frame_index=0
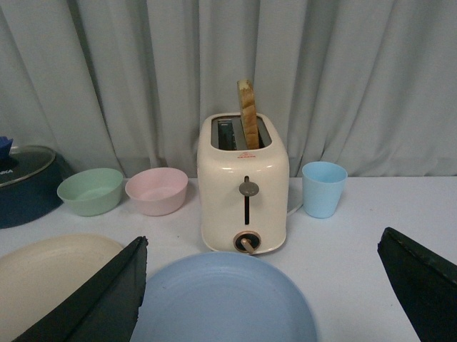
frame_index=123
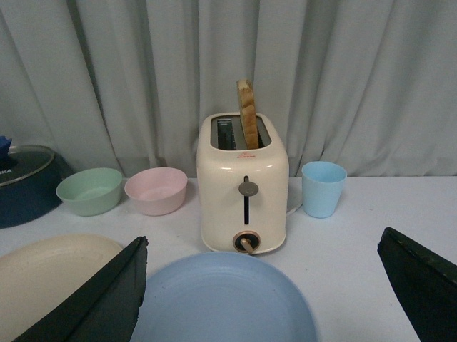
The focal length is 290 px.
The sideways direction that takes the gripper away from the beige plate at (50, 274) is right.
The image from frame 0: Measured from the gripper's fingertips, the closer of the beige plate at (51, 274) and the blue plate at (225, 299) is the blue plate.
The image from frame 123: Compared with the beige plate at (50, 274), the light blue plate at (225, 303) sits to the right in the photo.
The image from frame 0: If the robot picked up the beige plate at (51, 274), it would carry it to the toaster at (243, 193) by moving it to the right in the frame.
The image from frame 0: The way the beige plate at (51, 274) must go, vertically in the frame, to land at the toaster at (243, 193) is up.
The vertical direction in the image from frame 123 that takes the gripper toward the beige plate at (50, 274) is down.
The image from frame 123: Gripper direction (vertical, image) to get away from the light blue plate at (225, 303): up.
